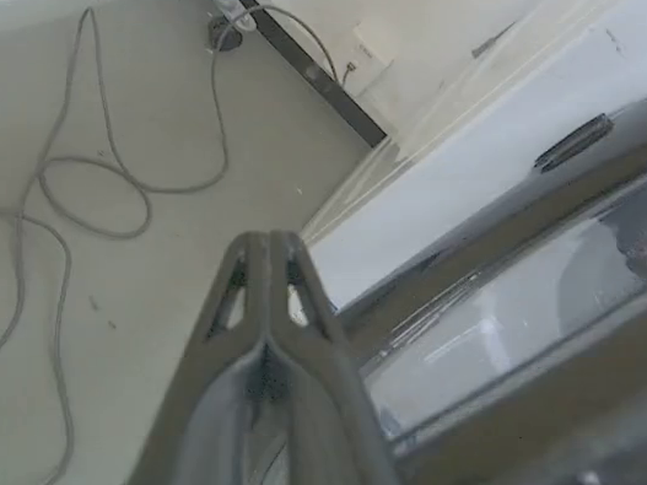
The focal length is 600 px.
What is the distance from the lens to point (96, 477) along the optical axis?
0.59 metres

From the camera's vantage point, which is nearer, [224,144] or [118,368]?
[118,368]

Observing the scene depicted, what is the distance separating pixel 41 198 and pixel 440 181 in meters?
0.47

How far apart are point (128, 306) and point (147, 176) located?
7.94 inches

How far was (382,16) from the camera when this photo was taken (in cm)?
102.4

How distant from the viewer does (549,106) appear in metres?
0.47

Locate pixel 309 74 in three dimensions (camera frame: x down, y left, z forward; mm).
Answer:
(-326, 28, 1149)

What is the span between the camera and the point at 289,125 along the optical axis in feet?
3.46

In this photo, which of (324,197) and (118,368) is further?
(324,197)

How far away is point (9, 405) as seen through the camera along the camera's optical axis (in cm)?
57.5

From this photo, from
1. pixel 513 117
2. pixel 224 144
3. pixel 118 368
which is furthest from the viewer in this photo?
pixel 224 144

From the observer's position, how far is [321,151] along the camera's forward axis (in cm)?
107.1

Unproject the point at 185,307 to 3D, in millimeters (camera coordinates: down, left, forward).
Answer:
(83, 175, 749)

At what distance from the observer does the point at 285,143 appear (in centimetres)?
102.7

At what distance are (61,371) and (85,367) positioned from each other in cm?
2.5

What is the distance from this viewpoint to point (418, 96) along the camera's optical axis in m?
1.07

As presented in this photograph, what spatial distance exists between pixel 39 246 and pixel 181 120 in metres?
0.32
